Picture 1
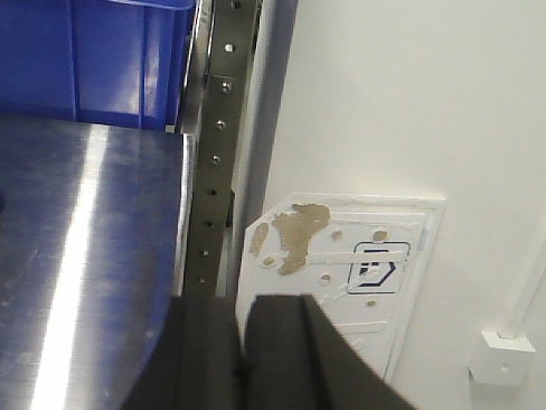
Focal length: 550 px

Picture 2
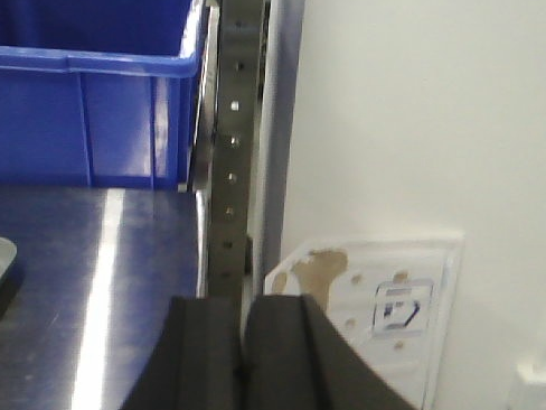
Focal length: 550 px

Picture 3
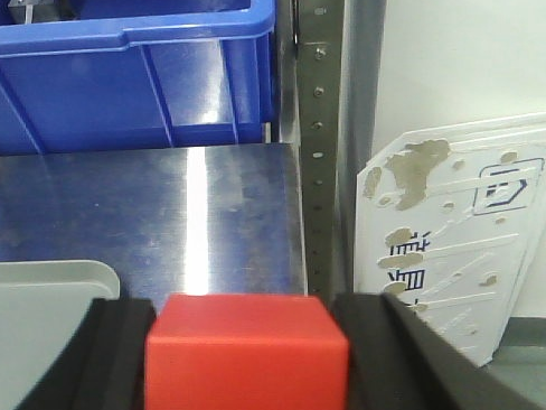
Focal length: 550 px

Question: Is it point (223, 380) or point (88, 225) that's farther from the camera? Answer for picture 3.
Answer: Point (88, 225) is further.

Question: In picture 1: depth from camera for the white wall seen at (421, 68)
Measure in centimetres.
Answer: It's about 79.2 cm away.

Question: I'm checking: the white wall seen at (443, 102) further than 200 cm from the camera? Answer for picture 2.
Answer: No.

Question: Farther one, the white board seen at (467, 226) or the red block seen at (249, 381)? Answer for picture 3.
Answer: The white board, by depth.

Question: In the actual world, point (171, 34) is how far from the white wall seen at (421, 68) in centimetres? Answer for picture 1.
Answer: I'd say 40.6 cm.

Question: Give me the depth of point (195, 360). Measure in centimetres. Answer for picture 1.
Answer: 9.0 cm, roughly.

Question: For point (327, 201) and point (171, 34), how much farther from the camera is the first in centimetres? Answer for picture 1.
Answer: Approximately 32.6 cm.

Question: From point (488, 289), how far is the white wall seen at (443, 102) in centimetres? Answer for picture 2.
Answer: Just about 33.4 cm.

